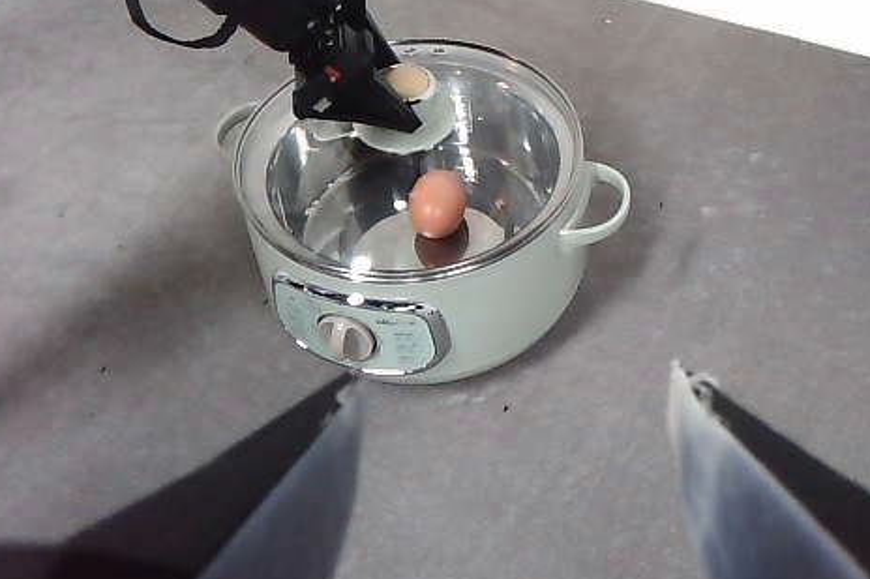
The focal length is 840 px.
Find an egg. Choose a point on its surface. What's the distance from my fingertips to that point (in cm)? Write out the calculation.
Where the fingertips would meet: at (531, 392), depth: about 13.4 cm
Egg: at (439, 193), depth: about 62.1 cm
Forward = object depth - fingertip depth = 62.1 - 13.4 = 48.7 cm
Right of the fingertips: about -6.8 cm
Down from the fingertips: about -5.2 cm
Distance = sqrt(forward^2 + right^2 + down^2) = sqrt(48.7^2 + (-6.8)^2 + (-5.2)^2) = 49.4 cm
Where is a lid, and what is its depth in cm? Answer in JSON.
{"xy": [323, 193], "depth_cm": 65.0}
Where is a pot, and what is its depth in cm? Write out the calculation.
Location: (398, 306)
Edge pixels: (261, 273), (581, 155)
Apparent size = sqrt((581 - 261)^2 + (273 - 155)^2) = 341 px
Physical size: about 22.7 cm
Distance = focal length * physical size / apparent size = 840 * 22.7 / 341 = 55.9 cm
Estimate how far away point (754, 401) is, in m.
0.597
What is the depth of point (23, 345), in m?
0.635
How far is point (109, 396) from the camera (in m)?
0.607
